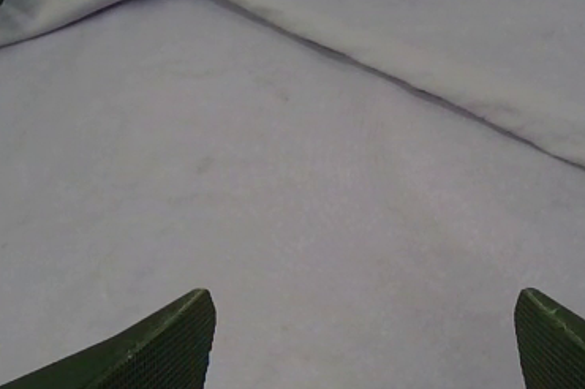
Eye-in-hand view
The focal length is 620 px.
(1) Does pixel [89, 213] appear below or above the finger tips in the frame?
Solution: above
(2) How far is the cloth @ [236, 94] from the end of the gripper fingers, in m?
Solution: 0.227 m
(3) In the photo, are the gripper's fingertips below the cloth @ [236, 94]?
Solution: yes
